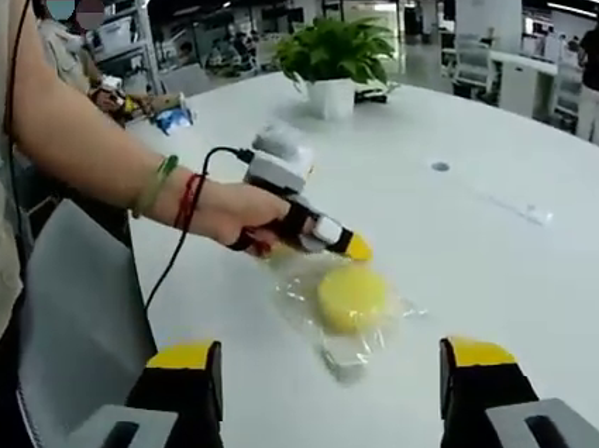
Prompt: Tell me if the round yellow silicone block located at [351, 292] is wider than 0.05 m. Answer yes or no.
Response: Yes

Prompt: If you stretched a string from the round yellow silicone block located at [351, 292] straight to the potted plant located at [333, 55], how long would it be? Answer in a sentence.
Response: As the crow flies, the round yellow silicone block located at [351, 292] to the potted plant located at [333, 55] is 27.4 in.

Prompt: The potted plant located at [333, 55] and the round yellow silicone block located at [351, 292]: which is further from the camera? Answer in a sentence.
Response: Of the potted plant located at [333, 55] and the round yellow silicone block located at [351, 292], the camera is farther from the potted plant.

